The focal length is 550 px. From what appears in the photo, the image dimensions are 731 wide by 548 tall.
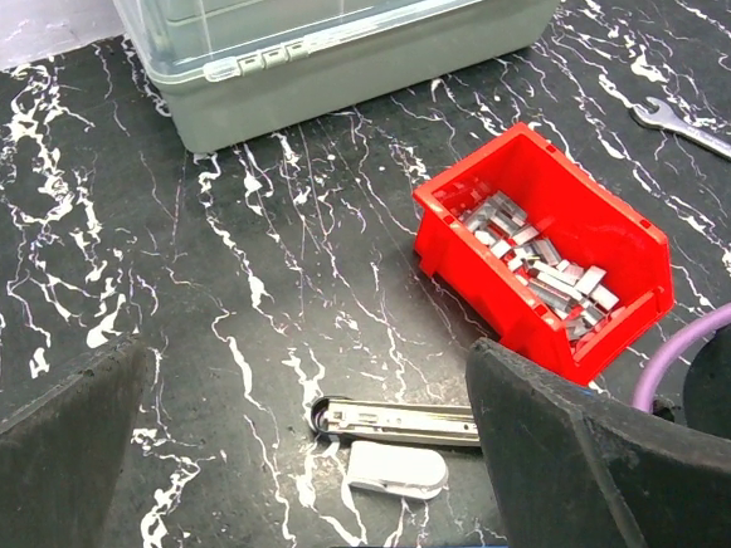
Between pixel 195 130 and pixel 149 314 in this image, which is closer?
pixel 149 314

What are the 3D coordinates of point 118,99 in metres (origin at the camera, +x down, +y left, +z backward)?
(-0.177, 0.250, -0.531)

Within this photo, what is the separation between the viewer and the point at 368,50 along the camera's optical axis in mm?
478

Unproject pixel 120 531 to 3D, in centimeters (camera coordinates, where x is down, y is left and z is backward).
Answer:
(17.3, 16.5, -34.6)

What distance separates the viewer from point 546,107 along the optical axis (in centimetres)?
57.4

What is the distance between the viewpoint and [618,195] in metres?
0.526

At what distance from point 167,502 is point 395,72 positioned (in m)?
0.423

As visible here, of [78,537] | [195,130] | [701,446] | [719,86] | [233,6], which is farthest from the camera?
[719,86]

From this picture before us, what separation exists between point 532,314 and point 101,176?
1.283 ft

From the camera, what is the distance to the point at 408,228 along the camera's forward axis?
19.15 inches

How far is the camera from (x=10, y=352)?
39.6 centimetres

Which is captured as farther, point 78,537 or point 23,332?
point 23,332

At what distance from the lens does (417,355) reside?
0.430 metres

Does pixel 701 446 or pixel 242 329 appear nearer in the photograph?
pixel 701 446

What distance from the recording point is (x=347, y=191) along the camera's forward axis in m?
0.500

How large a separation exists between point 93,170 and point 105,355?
0.431 metres

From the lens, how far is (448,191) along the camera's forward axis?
0.430 meters

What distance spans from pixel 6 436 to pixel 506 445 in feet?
0.323

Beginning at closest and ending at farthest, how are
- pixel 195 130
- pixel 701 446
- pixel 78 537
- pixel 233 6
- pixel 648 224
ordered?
pixel 701 446, pixel 78 537, pixel 233 6, pixel 648 224, pixel 195 130

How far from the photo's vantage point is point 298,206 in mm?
487

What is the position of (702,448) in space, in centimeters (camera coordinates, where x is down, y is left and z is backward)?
(2.5, -4.7, -8.1)

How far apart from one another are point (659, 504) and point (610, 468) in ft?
0.038

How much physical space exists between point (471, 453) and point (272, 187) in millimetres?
281
